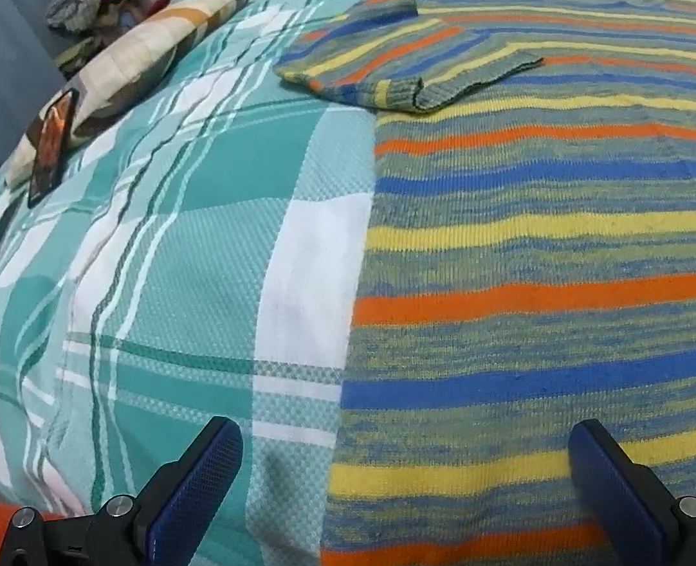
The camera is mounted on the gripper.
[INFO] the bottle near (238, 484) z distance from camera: no bottle visible
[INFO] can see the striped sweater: yep
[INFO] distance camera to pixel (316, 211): 6.5 inches
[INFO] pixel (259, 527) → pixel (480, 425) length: 3.3 inches
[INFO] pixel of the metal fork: not in the image
